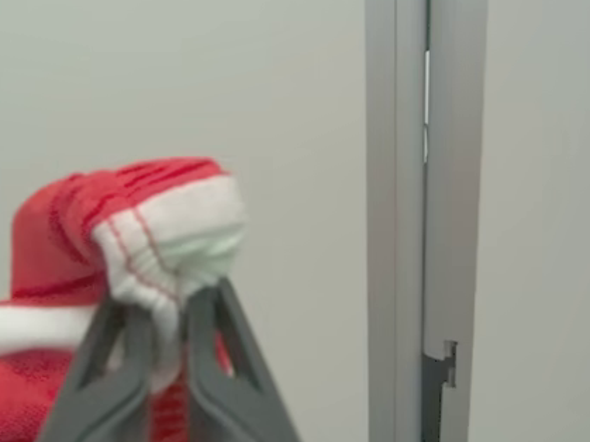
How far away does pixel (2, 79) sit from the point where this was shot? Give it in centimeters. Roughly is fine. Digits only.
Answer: 56
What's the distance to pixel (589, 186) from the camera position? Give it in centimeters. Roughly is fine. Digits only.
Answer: 45
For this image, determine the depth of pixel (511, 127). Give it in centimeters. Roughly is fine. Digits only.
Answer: 46
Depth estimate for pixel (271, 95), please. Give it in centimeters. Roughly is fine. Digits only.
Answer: 50
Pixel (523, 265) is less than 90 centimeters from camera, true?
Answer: yes
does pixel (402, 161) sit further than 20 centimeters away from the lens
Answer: yes
